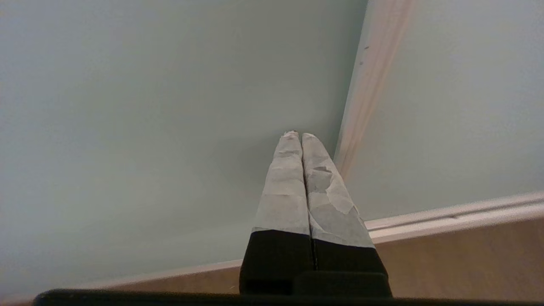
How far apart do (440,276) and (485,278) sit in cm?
11.3

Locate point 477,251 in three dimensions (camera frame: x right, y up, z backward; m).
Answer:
(0.557, -0.268, -0.748)

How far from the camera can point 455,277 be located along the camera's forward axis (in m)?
0.725

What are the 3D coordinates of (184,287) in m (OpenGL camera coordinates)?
(-0.246, -0.367, -0.749)

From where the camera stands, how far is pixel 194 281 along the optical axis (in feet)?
2.491

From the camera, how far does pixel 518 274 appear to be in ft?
2.345

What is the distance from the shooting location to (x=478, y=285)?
0.712 meters

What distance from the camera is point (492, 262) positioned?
73.3 centimetres

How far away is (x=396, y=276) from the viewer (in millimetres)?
739

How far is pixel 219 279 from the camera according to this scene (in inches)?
29.36

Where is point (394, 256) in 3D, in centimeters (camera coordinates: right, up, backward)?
(33.2, -28.4, -75.7)

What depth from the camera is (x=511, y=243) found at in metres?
0.750

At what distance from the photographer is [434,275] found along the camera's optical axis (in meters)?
0.732
